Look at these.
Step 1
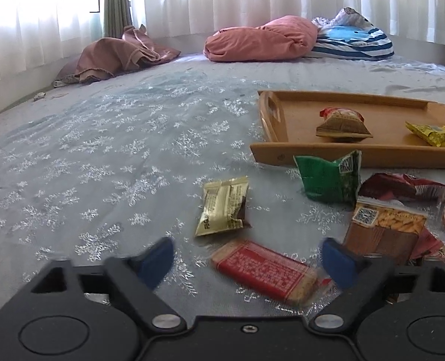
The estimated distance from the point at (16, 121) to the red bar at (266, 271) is 87.3 centimetres.
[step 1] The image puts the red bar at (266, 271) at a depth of 15.8 centimetres.
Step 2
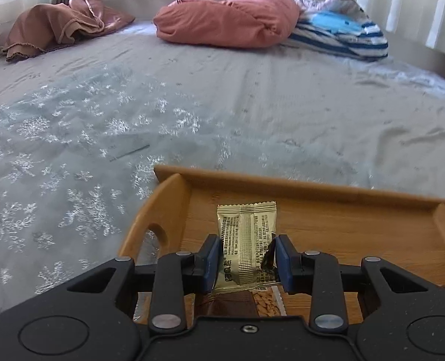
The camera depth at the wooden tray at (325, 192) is 28.3 centimetres.
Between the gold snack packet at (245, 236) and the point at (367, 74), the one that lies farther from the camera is the point at (367, 74).
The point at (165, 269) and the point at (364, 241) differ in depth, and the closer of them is the point at (165, 269).
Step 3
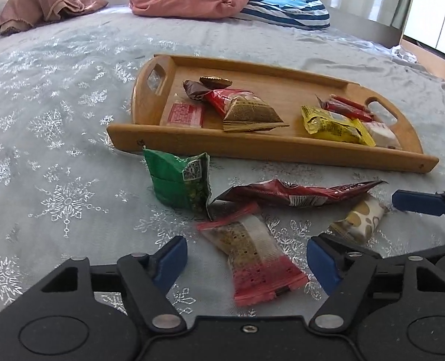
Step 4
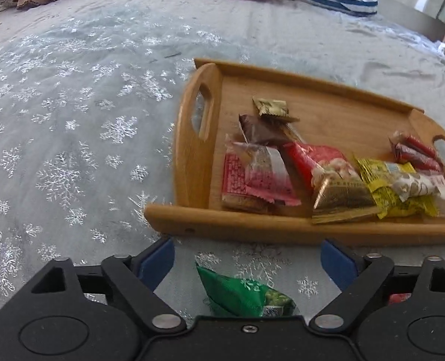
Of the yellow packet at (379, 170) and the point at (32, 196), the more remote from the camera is the yellow packet at (379, 170).
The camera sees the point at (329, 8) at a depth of 97.2 centimetres.
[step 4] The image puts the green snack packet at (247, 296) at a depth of 13.2 centimetres.
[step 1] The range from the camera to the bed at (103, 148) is 37.1 centimetres.
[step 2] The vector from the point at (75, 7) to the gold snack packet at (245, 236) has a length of 135.1 centimetres.
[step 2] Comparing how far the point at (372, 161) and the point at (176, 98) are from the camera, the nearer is the point at (372, 161).
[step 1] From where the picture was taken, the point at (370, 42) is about 112.9 centimetres away.
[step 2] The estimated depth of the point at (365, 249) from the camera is 23.8 centimetres.
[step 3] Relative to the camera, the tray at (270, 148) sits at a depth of 25.1 centimetres.
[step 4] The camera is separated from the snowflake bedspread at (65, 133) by 24.7 centimetres.
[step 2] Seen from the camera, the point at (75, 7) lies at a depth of 96.0 centimetres.
